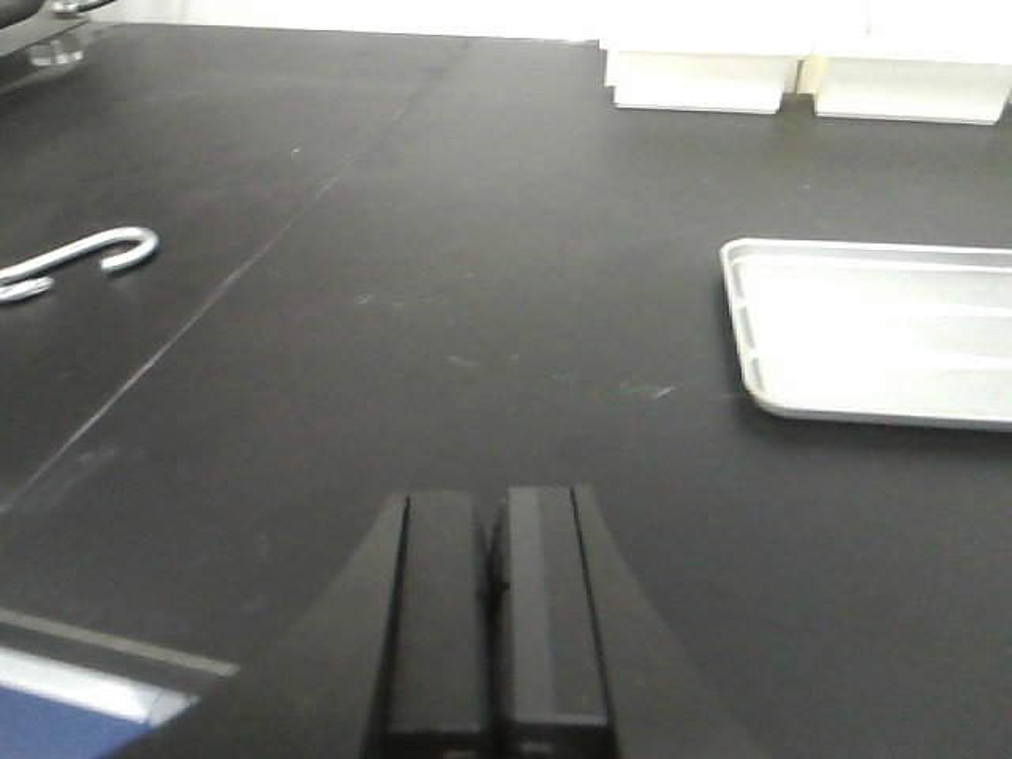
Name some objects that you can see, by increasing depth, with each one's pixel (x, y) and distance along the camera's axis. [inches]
- silver metal tray: [840, 331]; 14.8 in
- silver metal hook: [27, 274]; 17.6 in

